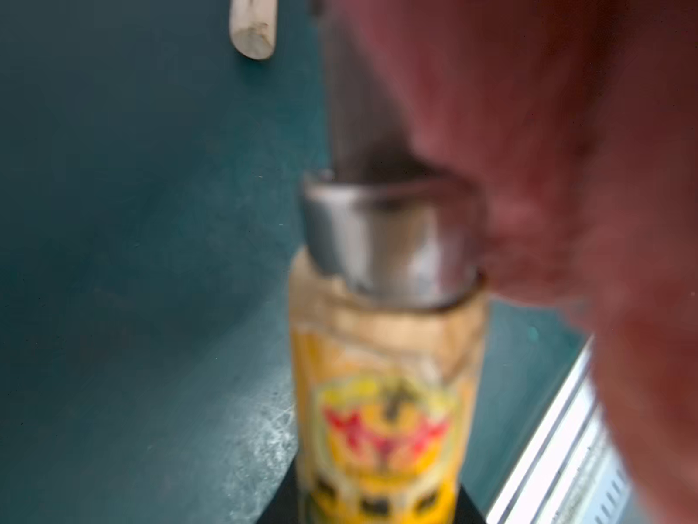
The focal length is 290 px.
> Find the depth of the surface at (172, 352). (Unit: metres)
0.157 m
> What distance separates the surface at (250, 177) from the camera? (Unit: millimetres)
172 mm
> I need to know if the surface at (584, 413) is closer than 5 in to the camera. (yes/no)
no
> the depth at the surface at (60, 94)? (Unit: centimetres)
14.7 cm
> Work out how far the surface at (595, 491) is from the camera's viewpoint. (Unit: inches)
9.7 in
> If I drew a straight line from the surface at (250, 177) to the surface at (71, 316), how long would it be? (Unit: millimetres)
103 mm
